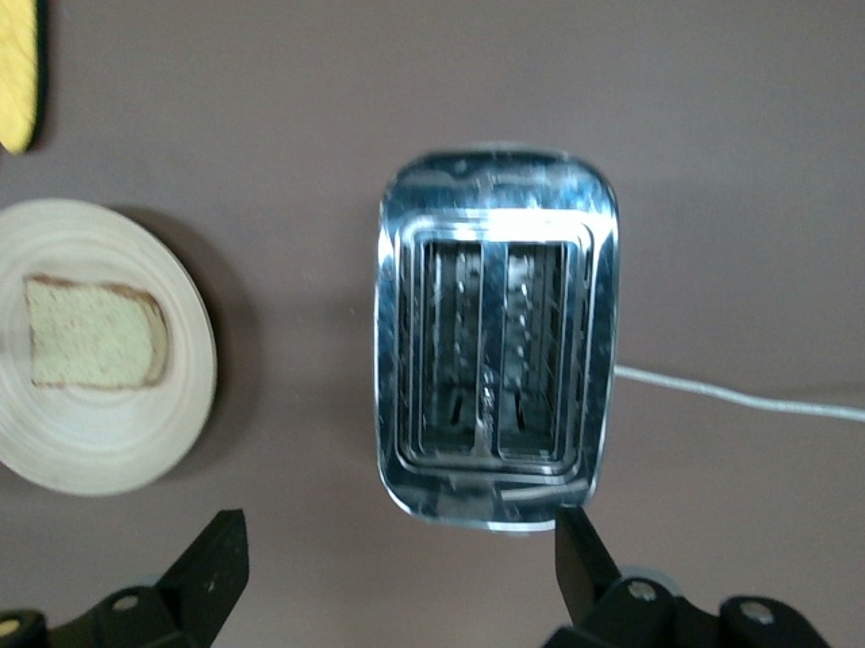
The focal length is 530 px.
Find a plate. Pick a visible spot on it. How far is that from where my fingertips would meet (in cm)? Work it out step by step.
Where the fingertips would meet: at (401, 516), depth ≈ 16.4 cm
Plate: at (73, 439), depth ≈ 56.1 cm
Ahead = object depth - fingertip depth = 56.1 - 16.4 = 39.7 cm
Right of the fingertips ≈ -38.1 cm
Down from the fingertips ≈ 6.3 cm
Straight-line distance = √(ahead² + right² + down²) = √(39.7² + (-38.1)² + 6.3²) = 55.4 cm
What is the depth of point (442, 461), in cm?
34.9
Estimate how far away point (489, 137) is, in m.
0.482
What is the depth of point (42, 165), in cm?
53.8
